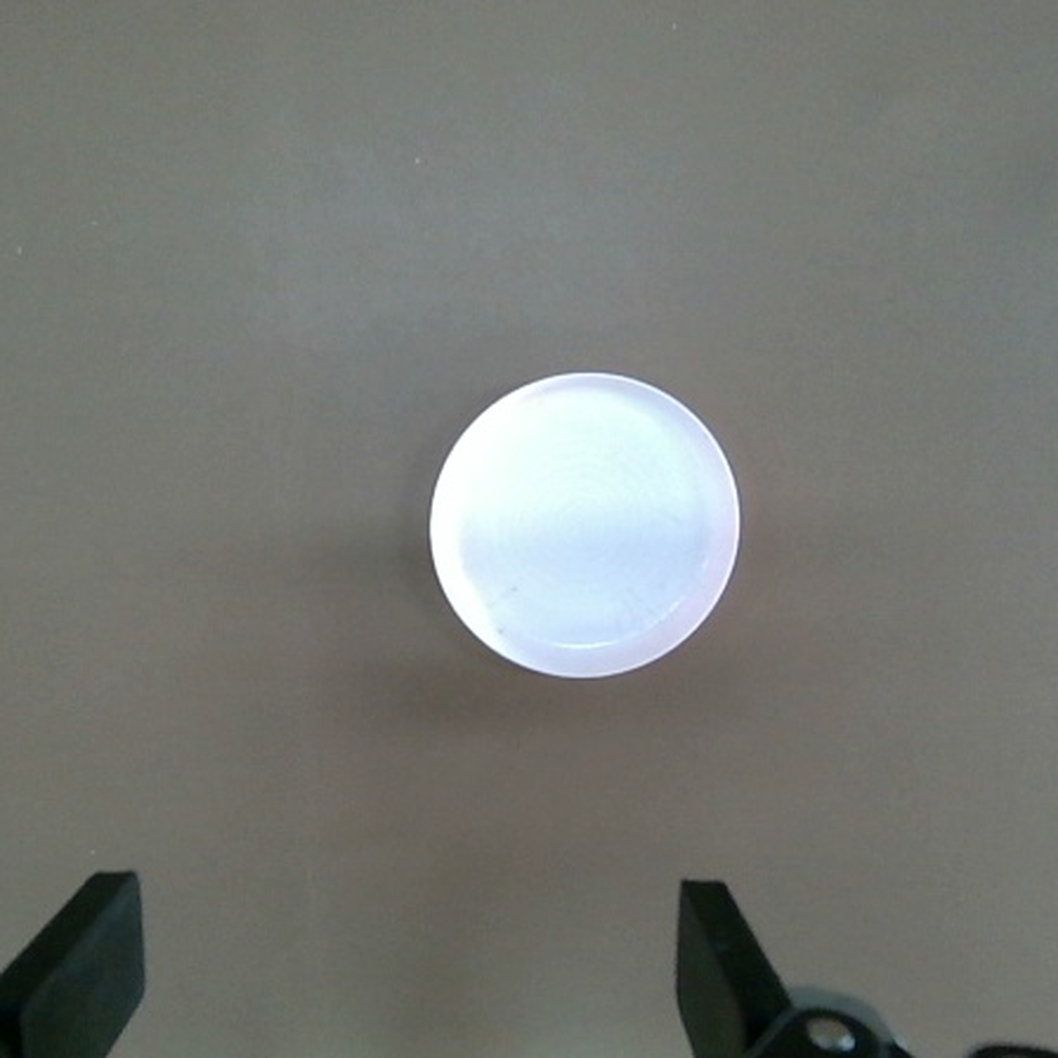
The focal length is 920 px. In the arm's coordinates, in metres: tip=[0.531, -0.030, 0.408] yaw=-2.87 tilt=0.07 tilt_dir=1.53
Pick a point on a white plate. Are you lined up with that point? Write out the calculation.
White plate: at (584, 511)
Going straight down, the gripper lands at: (468, 544)
Offset right in the picture ≈ 0.071 m
Offset up in the picture ≈ 0.020 m
Picture right, in the arm's axes = (cos(yaw), sin(yaw)) = (cos(-2.87), sin(-2.87)) = (-0.963, -0.268)
Picture up, in the arm's axes = (-sin(yaw), cos(yaw)) = (0.268, -0.963)
Move = offset right · picture right + offset up · picture up = 0.071 · (-0.963, -0.268) + 0.020 · (0.268, -0.963) = (-0.063, -0.038) m
Goal = tip + move = (0.531, -0.030) + (-0.063, -0.038) = (0.468, -0.068) m
Distance to move = √((-0.063)² + (-0.038)²) = 0.074 m
Lined up (within 0.02 m)? 0.074 ≥ 0.02, so no
